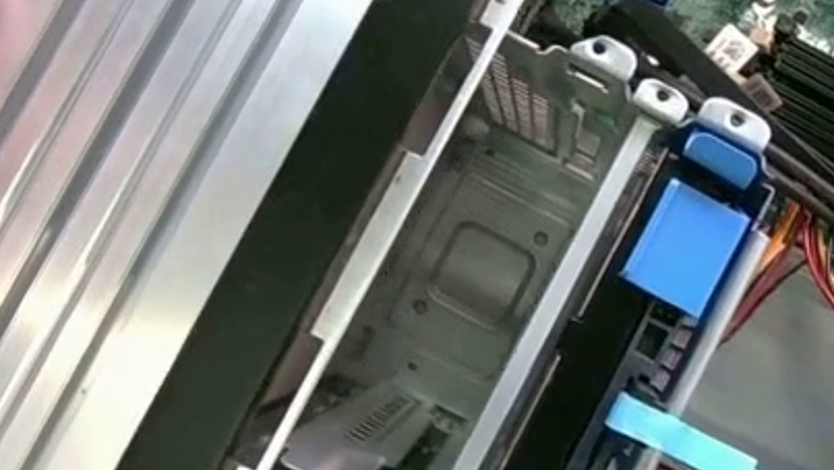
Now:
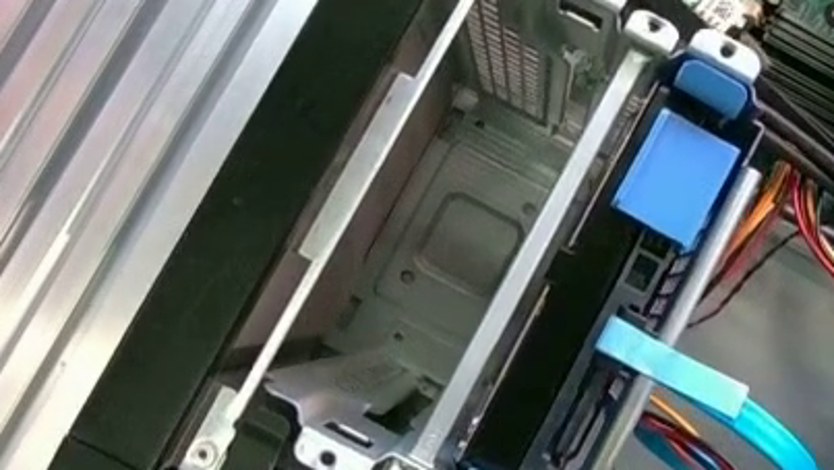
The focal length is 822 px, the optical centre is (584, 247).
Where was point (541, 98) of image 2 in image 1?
[551, 133]
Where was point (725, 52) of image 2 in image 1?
[735, 121]
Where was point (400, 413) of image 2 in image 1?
[415, 458]
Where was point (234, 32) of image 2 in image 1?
[244, 61]
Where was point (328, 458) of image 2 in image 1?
out of view
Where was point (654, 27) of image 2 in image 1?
[663, 97]
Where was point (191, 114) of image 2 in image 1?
[203, 145]
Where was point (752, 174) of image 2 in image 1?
[762, 238]
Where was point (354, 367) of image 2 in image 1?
[368, 408]
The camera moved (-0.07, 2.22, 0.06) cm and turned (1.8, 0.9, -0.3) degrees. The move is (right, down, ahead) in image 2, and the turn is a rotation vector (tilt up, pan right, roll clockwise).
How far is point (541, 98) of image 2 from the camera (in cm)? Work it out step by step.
In image 1: (551, 133)
Lens distortion: small
Corrected for the turn = (551, 133) rotated by (-1.8, -0.9, 0.3) degrees = (539, 159)
Shift in y = 159 - 98 = 61 px
Pixels from centre = 159 - 247 = -88 px
Depth = (focal length * move down - pixels from centre * move ahead) / shift = (822 * 2.22 - (-88) * 0.06) / 61 = (1824.84 - (-5.28)) / 61 = 1830.12 / 61 = 30.0 cm
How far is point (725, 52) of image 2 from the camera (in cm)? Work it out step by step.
In image 1: (735, 121)
Lens distortion: small
Corrected for the turn = (735, 121) rotated by (-1.8, -0.9, 0.3) degrees = (722, 148)
Shift in y = 148 - 52 = 96 px
Pixels from centre = 148 - 247 = -99 px
Depth = (focal length * move down - pixels from centre * move ahead) / shift = (822 * 2.22 - (-99) * 0.06) / 96 = (1824.84 - (-5.94)) / 96 = 1830.78 / 96 = 19.1 cm
